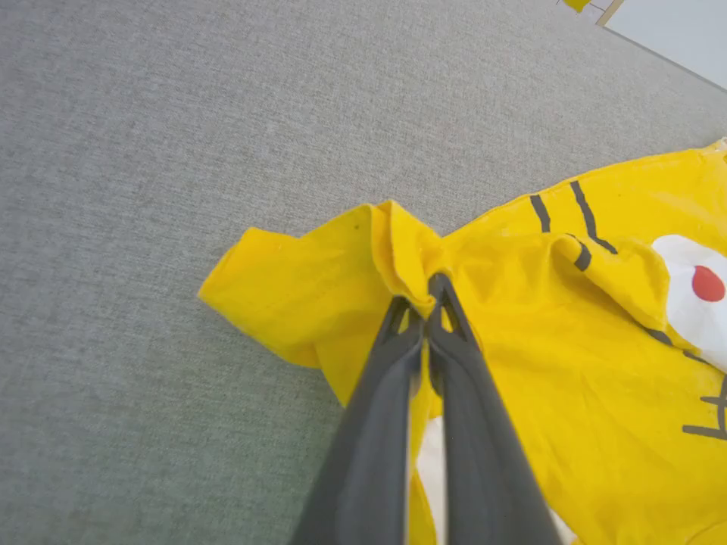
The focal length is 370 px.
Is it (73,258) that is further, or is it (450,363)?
(73,258)

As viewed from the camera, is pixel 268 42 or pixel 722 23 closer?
pixel 268 42

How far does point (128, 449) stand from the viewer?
0.404ft

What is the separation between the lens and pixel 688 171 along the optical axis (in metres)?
0.214

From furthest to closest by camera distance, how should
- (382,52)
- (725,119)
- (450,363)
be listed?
1. (725,119)
2. (382,52)
3. (450,363)

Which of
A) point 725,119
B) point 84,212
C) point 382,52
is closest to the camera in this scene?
point 84,212

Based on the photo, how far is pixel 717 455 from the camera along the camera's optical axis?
0.153 metres

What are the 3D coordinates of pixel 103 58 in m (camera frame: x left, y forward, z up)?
(0.112, 0.165, 0.093)

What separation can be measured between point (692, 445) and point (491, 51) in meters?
0.249

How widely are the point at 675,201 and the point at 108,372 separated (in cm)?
29.0

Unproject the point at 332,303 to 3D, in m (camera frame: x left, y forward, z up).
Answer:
(0.009, 0.118, -0.009)

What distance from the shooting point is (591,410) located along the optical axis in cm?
14.9

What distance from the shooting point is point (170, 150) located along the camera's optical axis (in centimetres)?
15.5

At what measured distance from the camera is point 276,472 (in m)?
0.129

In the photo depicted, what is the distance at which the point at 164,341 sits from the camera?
134 millimetres

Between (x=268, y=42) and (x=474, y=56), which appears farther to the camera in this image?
(x=474, y=56)

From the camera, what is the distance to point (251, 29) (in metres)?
0.188

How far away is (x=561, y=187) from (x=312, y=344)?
0.501ft

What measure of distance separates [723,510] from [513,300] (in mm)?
139

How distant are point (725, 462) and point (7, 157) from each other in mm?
332

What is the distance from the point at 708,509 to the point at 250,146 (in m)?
0.259

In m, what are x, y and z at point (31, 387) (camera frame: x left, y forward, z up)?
(0.102, 0.123, -0.035)

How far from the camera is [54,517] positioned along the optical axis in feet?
0.379
